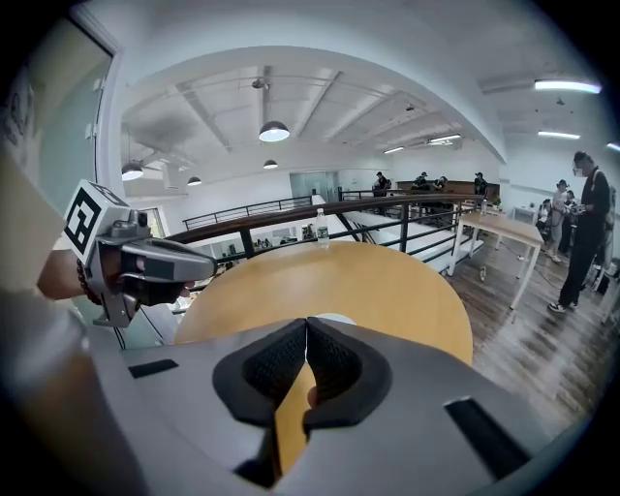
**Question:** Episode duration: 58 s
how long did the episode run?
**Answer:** 58 s

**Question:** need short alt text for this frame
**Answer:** Wrist view of a round table by a railing

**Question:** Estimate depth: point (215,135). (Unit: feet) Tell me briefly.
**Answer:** Depth: 10.6 feet.

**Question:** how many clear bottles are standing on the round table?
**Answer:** one

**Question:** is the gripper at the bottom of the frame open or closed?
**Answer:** closed, tips touching

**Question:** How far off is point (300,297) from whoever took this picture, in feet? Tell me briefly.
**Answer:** Close to 1.6 feet.

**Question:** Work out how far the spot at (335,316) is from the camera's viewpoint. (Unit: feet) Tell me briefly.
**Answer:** The depth is 1.2 feet.

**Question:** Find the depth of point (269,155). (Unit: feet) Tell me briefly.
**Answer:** About 17.1 feet.

